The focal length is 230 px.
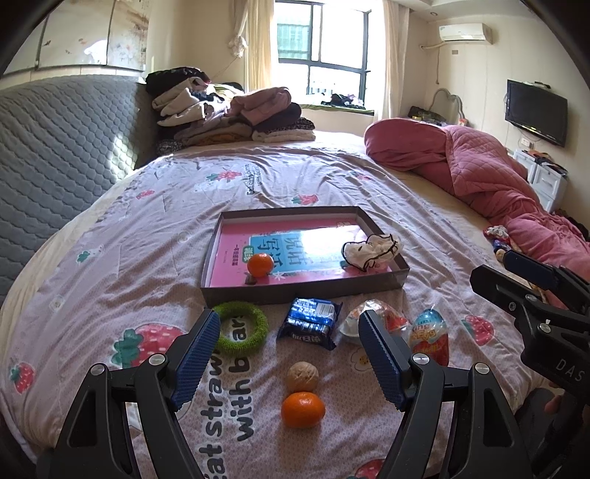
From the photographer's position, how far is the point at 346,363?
229mm

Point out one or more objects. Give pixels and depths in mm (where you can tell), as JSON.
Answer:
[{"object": "fuzzy green ring", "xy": [242, 326]}, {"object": "strawberry-print bed quilt", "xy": [148, 258], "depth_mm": 351}, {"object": "beige walnut", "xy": [302, 376], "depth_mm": 200}, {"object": "blue biscuit packet", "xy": [310, 322], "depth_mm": 242}]

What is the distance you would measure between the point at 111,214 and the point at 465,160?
117.8 centimetres

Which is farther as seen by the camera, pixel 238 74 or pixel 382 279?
pixel 238 74

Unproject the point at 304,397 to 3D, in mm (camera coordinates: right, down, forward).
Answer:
(11, 133, 178)

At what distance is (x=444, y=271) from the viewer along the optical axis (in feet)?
1.14

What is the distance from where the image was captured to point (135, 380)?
5.7cm

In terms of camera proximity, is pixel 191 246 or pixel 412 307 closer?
pixel 412 307

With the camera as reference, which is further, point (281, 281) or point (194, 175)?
point (194, 175)

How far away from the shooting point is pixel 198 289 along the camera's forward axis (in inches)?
12.29

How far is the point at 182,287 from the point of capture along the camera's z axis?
1.021 feet

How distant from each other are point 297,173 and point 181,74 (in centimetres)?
115.8

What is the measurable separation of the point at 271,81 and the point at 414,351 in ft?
9.25

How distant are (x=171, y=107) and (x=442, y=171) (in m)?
1.45

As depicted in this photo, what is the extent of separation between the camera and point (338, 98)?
8.500ft

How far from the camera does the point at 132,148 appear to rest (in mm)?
873

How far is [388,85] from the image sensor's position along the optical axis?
214.8cm

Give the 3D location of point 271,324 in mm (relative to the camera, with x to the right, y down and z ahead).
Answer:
(-24, 87, 269)
